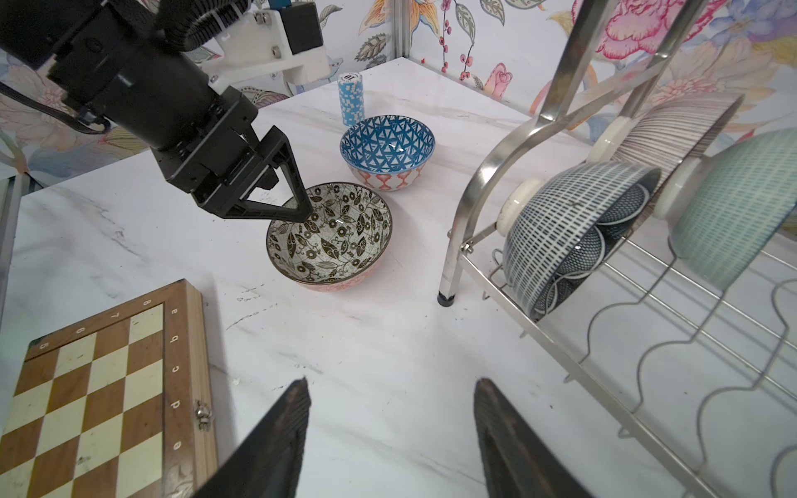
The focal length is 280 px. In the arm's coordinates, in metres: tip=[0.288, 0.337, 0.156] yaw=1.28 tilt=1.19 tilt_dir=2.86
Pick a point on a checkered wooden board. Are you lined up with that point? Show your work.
Checkered wooden board: pixel (95, 388)
Where the gripper would land if lowered vertically: (391, 450)
Error right in the image ≈ -0.220 m
Error up in the image ≈ 0.034 m
Image right, in the arm's axes = (cos(yaw), sin(yaw)) = (cos(1.28), sin(1.28)) = (0.287, 0.958)
Image up, in the arm's axes = (-sin(yaw), cos(yaw)) = (-0.958, 0.287)
Move = error right * image right + error up * image up = -0.220 * (0.287, 0.958) + 0.034 * (-0.958, 0.287) = (-0.096, -0.201) m
Target = tip + move = (0.288, 0.337) + (-0.096, -0.201) = (0.192, 0.136) m
Length of the move = sqrt((-0.096)^2 + (-0.201)^2) = 0.223 m
Lined up (within 0.02 m)? 0.223 >= 0.02, so no
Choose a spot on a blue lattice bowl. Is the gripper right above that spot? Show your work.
Blue lattice bowl: pixel (388, 146)
Where the gripper would land if lowered vertically: (391, 450)
Error right in the image ≈ 0.001 m
Error up in the image ≈ 0.328 m
Image right, in the arm's axes = (cos(yaw), sin(yaw)) = (cos(1.28), sin(1.28)) = (0.287, 0.958)
Image up, in the arm's axes = (-sin(yaw), cos(yaw)) = (-0.958, 0.287)
Move = error right * image right + error up * image up = 0.001 * (0.287, 0.958) + 0.328 * (-0.958, 0.287) = (-0.314, 0.095) m
Target = tip + move = (0.288, 0.337) + (-0.314, 0.095) = (-0.026, 0.432) m
Length of the move = sqrt((-0.314)^2 + 0.095^2) = 0.328 m
Lined up (within 0.02 m)? 0.328 >= 0.02, so no
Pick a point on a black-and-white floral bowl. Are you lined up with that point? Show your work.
Black-and-white floral bowl: pixel (330, 233)
Where the gripper would land if lowered vertically: (391, 450)
Error right in the image ≈ -0.066 m
Error up in the image ≈ 0.185 m
Image right, in the arm's axes = (cos(yaw), sin(yaw)) = (cos(1.28), sin(1.28)) = (0.287, 0.958)
Image up, in the arm's axes = (-sin(yaw), cos(yaw)) = (-0.958, 0.287)
Move = error right * image right + error up * image up = -0.066 * (0.287, 0.958) + 0.185 * (-0.958, 0.287) = (-0.196, -0.010) m
Target = tip + move = (0.288, 0.337) + (-0.196, -0.010) = (0.092, 0.327) m
Length of the move = sqrt((-0.196)^2 + (-0.010)^2) = 0.196 m
Lined up (within 0.02 m)? 0.196 >= 0.02, so no
